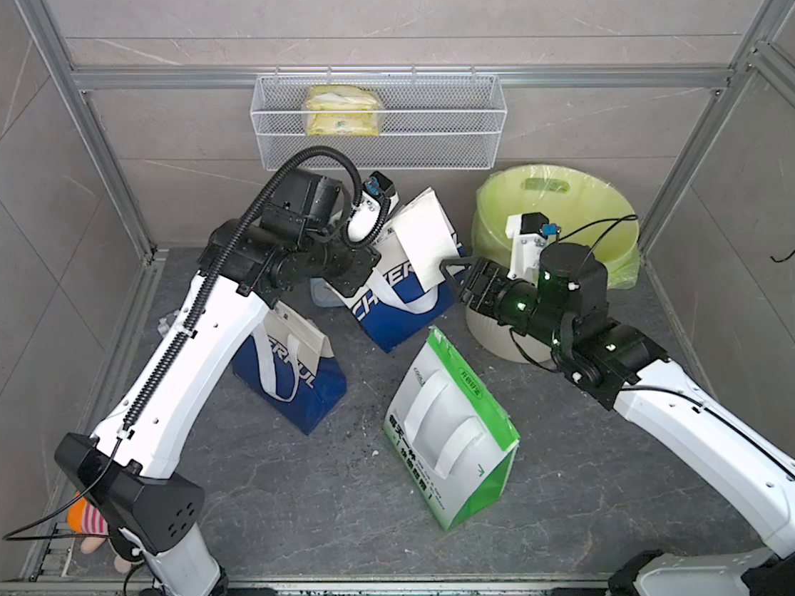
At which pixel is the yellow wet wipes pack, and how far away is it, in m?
(331, 110), 0.888 m
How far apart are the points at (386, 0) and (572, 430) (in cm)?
80.8
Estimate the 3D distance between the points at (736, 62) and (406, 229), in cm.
70.9
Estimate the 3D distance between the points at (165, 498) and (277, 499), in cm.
45.6
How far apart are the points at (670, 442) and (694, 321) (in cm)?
73.6
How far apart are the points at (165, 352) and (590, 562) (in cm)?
73.2
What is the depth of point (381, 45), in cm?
90.4
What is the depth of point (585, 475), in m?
0.891
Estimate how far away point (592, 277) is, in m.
0.535
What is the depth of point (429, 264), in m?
0.751
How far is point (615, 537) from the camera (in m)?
0.826
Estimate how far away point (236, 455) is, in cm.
91.2
